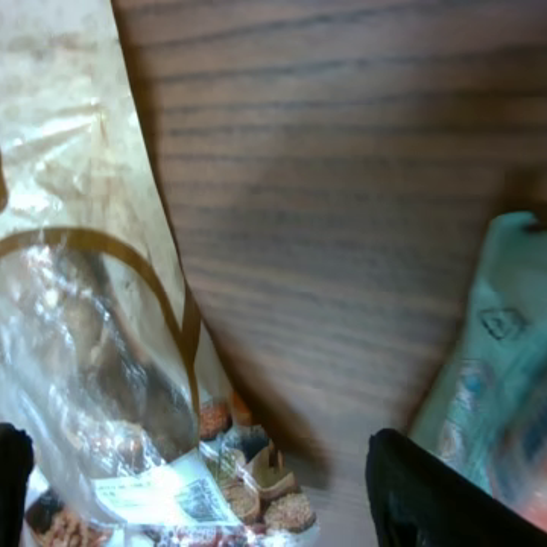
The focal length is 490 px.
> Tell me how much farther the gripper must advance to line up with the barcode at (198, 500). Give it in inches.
2.1 in
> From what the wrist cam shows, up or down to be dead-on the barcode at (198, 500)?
Down
